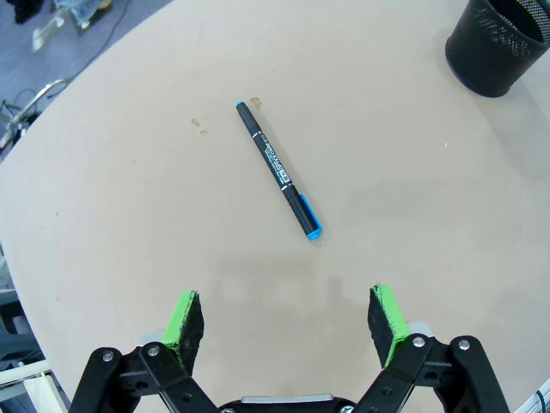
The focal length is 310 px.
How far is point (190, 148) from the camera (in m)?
0.27
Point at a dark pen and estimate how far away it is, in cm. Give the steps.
Location: (279, 169)
Endpoints: (242, 102), (317, 238)
Size in the image = sqrt((317 - 242)^2 + (238 - 102)^2) = 155 px
True size: about 13.1 cm
Distance = focal length * true size / size in the image = 310 * 13.1 / 155 = 26.2 cm
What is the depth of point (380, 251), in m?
0.24
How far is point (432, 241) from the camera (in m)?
0.23
